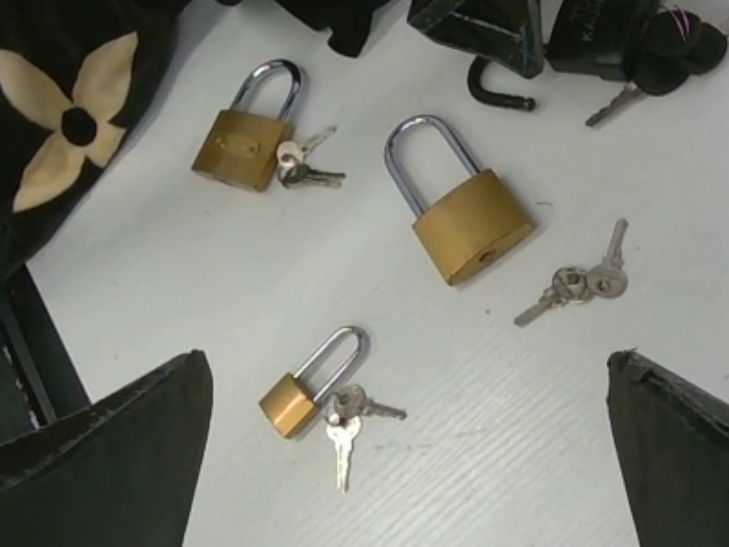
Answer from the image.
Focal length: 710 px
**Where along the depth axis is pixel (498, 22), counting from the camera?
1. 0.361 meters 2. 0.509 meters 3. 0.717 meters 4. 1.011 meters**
1.

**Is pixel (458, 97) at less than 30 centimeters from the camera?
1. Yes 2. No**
2.

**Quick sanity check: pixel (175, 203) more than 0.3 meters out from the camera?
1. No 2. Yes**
2.

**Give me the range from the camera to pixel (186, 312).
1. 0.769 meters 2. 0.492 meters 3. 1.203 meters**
2.

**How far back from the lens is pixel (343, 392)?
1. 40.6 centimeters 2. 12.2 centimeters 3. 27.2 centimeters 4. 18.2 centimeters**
1.

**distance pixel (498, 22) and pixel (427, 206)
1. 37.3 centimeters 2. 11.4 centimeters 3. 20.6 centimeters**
2.

